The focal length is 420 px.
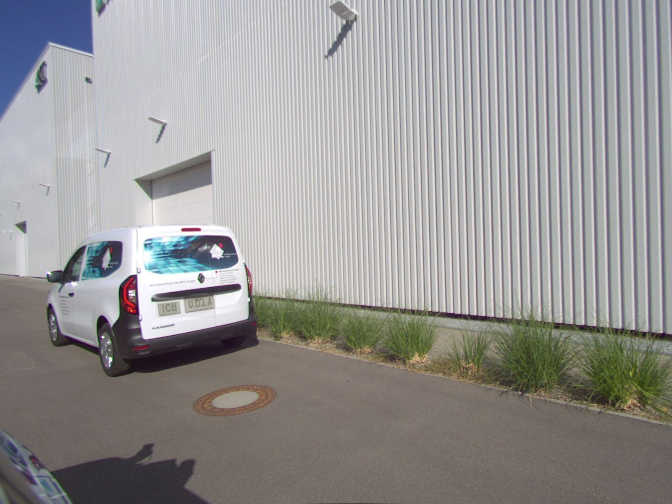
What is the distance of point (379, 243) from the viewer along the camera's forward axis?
27.2 feet

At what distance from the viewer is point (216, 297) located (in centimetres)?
544

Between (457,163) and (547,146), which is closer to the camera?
(547,146)

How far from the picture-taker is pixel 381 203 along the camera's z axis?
820 cm

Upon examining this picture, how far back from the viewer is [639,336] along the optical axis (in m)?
5.26

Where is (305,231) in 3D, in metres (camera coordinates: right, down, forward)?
(-0.70, -0.47, 9.86)

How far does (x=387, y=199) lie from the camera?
8096 mm

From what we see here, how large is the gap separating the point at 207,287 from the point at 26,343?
4717 millimetres

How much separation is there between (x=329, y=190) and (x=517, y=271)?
4476mm

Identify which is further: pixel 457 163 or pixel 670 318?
pixel 457 163

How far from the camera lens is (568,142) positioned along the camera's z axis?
5722 millimetres

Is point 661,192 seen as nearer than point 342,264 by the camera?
Yes

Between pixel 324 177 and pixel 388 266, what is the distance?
257cm

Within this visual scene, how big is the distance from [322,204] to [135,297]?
5.20 metres

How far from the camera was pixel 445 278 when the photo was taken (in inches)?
285

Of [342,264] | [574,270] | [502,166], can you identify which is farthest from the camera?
[342,264]

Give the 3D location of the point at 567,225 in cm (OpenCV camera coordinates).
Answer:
(328, -36, 578)

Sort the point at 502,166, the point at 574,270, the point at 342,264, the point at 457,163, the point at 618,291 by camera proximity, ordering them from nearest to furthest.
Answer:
the point at 618,291, the point at 574,270, the point at 502,166, the point at 457,163, the point at 342,264

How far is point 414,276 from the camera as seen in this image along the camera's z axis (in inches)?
301

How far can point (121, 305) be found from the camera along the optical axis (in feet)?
15.6

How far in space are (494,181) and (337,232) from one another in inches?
144

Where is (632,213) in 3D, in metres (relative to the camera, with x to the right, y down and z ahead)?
(3.91, -0.49, 5.35)

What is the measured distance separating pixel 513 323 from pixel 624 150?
2.82 meters
